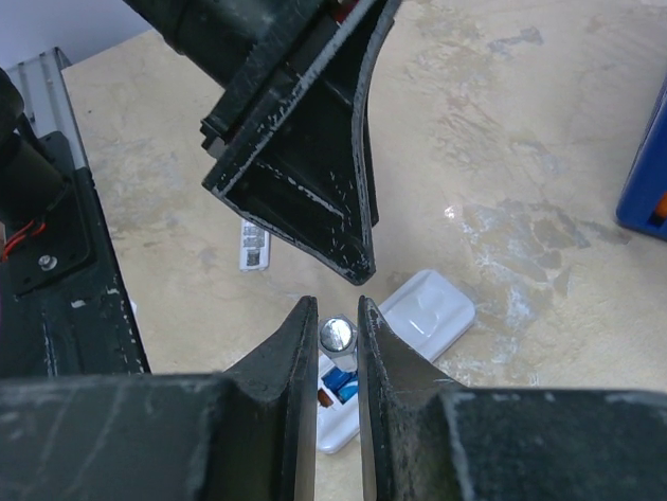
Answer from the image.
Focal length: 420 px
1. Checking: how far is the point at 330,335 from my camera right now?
about 0.13 m
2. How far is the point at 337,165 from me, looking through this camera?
about 0.17 m
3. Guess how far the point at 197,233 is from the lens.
about 0.36 m
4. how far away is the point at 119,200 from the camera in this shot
about 0.39 m
